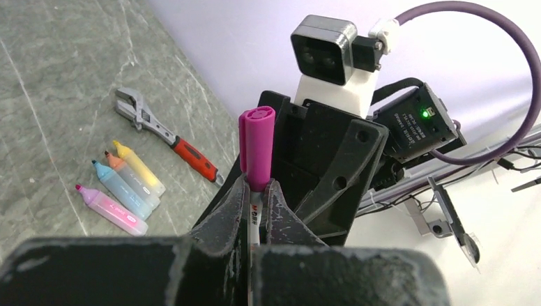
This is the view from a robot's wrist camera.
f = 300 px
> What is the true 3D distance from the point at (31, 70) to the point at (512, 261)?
143.9 centimetres
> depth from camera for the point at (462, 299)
117.2 centimetres
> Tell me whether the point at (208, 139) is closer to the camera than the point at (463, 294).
Yes
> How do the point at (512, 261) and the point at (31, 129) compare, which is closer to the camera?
The point at (31, 129)
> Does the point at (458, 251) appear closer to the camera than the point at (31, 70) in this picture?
No
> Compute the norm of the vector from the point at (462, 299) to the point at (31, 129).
145.5 centimetres
